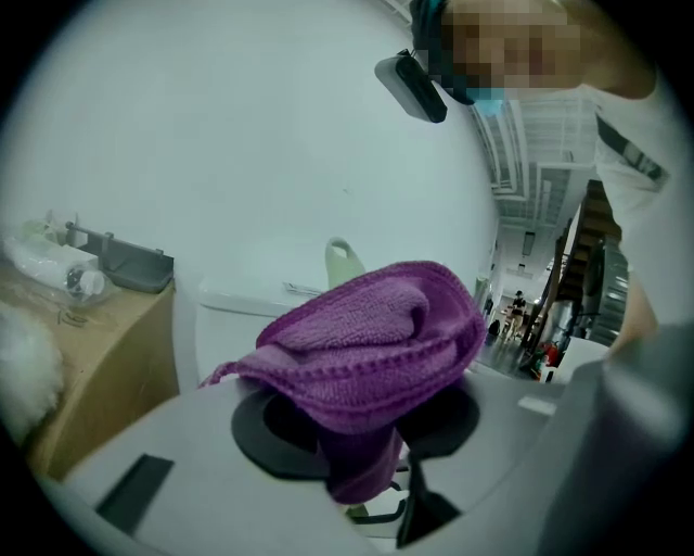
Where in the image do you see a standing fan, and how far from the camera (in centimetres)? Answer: Standing fan not visible
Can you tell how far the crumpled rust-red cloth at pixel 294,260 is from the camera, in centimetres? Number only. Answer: Not in this picture
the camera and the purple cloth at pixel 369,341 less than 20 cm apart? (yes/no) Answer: Yes
